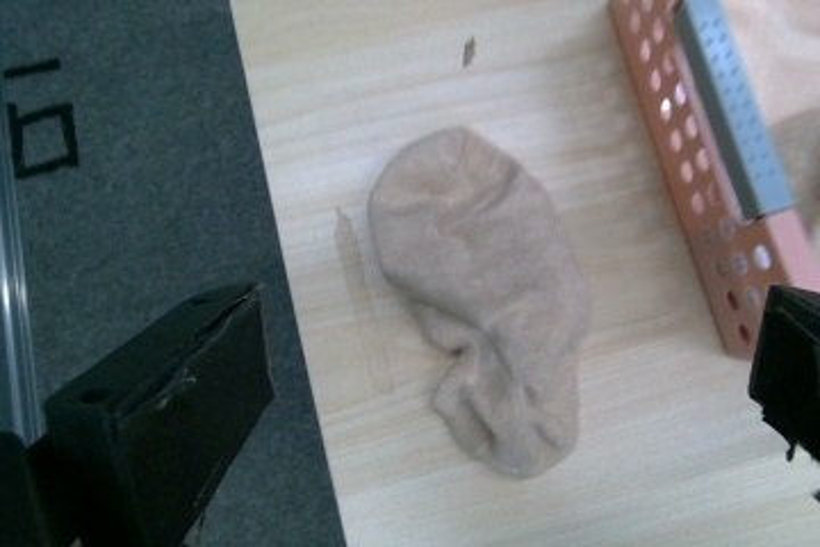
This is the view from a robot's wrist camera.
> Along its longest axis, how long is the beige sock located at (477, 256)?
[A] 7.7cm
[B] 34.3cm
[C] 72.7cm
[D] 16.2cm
D
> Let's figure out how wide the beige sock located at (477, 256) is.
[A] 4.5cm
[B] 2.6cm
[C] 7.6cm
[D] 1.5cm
C
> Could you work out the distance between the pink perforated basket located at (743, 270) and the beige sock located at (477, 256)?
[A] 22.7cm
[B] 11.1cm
B
